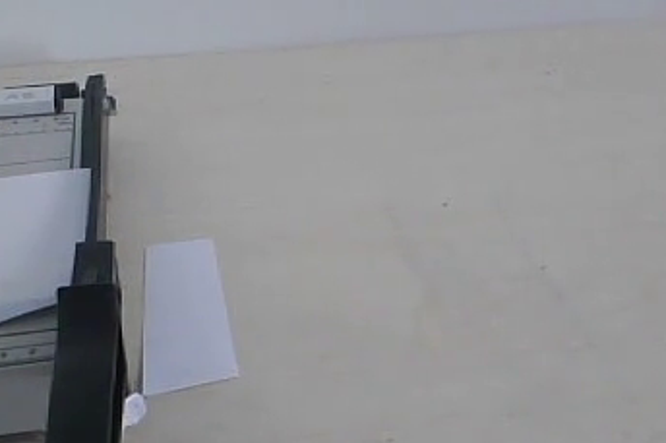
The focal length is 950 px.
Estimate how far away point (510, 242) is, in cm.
47.3
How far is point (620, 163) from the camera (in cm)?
53.6
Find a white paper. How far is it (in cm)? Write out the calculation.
Location: (186, 333)
Opposite edges: (144, 322), (226, 307)
Apparent span = √((226 − 144)² + (322 − 307)²) = 83 px
Real span ≈ 3.7 cm
Depth = focal length × real span / apparent span = 950 × 3.7 / 83 = 42.3 cm
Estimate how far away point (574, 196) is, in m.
0.508
